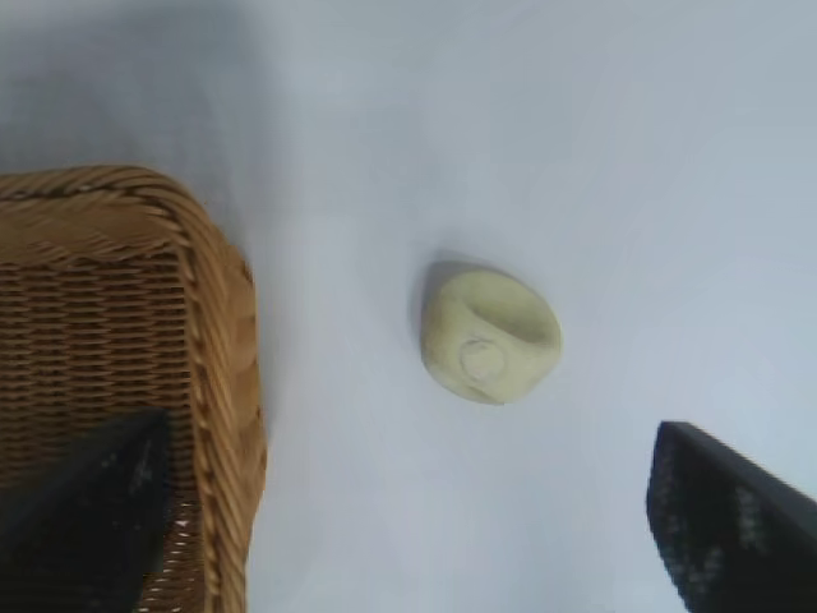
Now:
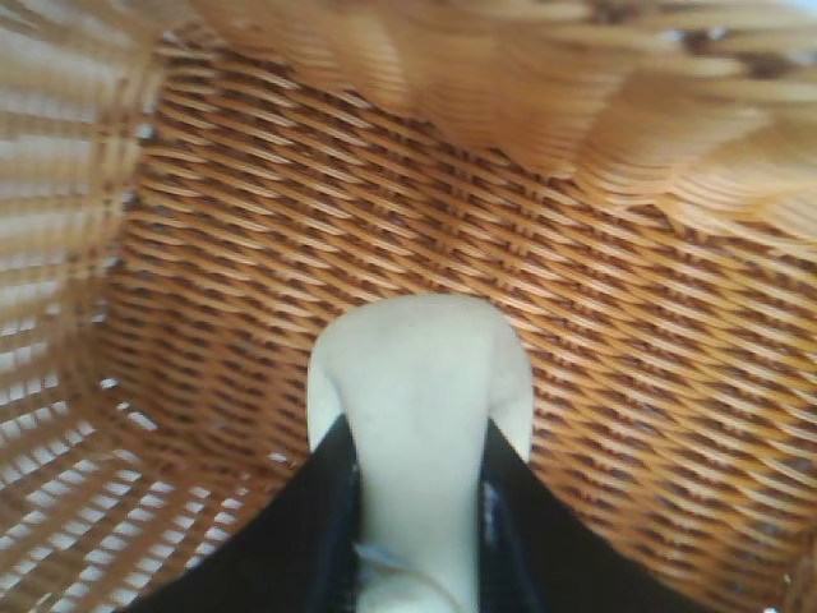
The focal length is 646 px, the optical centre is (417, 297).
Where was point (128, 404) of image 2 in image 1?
out of view
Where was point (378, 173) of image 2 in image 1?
out of view
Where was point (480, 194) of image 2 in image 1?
[16, 289]
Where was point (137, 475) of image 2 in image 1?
out of view
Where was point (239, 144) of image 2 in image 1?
out of view
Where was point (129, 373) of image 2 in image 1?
out of view
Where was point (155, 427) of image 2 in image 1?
out of view
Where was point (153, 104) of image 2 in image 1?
out of view
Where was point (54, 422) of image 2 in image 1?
out of view
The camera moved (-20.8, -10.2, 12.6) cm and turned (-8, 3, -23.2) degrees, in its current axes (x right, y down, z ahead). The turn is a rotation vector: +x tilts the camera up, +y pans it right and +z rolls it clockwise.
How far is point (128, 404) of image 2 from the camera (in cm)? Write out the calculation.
Match in image 1: out of view, so can't triangulate
Depth: about 21.2 cm
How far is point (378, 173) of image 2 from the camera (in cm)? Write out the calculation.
Match in image 1: out of view, so can't triangulate
Depth: about 18.6 cm
